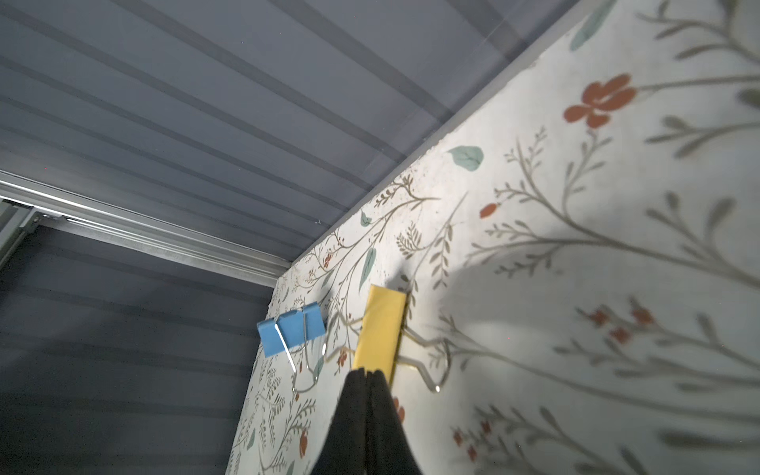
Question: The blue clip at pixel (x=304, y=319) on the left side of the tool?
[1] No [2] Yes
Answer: [2]

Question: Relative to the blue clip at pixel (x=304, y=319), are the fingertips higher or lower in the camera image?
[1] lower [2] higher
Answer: [1]

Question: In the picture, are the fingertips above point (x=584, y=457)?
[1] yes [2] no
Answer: [1]

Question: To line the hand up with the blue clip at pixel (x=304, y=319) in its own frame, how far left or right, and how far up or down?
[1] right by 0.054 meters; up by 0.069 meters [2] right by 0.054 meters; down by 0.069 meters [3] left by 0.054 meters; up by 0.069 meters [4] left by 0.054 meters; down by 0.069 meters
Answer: [4]

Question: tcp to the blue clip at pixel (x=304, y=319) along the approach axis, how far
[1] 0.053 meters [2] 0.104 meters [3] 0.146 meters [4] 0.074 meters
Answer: [2]

